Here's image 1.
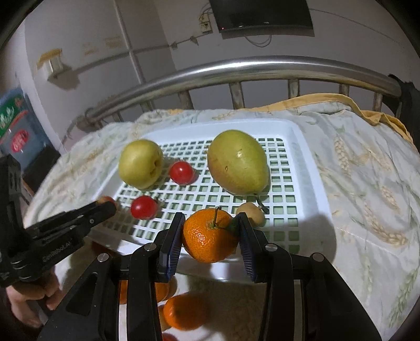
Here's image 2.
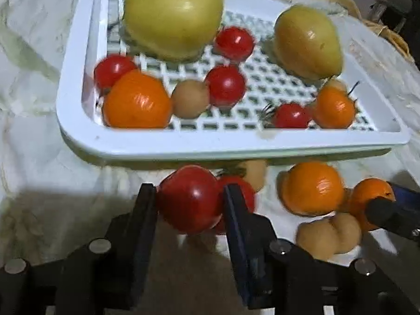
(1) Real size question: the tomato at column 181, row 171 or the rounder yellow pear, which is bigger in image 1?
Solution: rounder yellow pear
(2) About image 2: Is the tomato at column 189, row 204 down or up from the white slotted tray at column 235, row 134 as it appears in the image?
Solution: down
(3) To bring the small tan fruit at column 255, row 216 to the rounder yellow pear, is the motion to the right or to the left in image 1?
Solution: left
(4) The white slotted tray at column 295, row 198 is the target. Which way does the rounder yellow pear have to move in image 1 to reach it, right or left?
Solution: right
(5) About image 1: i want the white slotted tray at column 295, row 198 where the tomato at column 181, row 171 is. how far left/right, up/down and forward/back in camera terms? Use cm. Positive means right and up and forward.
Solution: [-13.6, 3.1, 4.4]
